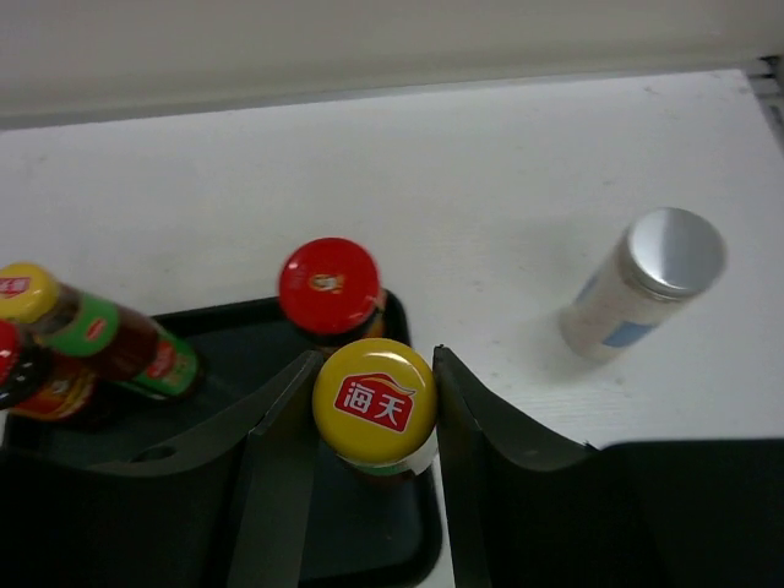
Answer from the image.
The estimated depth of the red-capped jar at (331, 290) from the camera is 12.0 in.
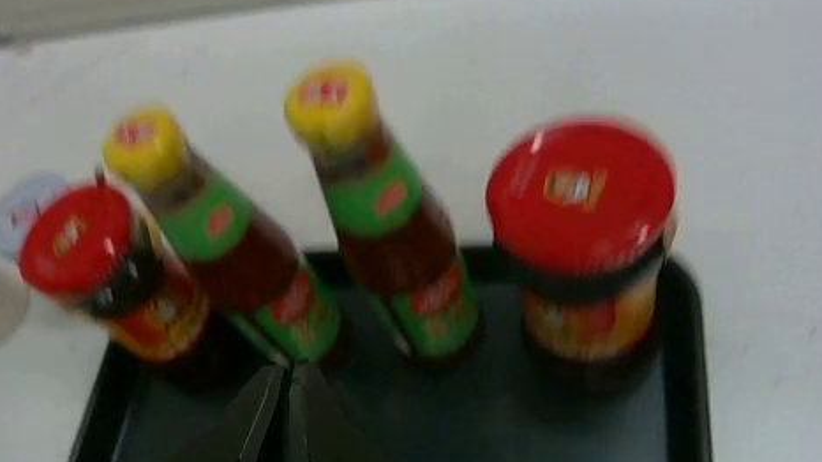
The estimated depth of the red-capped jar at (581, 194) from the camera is 9.9 in.
